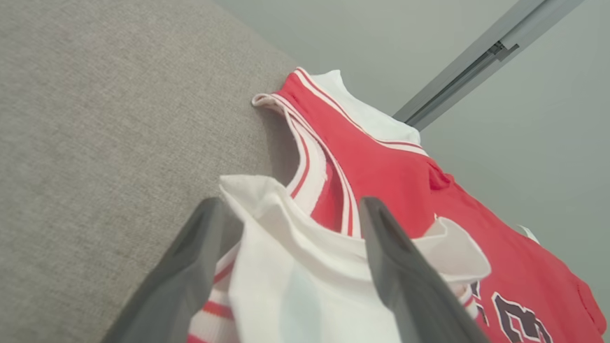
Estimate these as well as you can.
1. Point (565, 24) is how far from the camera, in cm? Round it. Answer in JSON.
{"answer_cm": 52}
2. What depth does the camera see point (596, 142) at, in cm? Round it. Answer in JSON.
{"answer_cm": 62}
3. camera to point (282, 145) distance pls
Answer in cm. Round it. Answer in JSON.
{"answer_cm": 21}
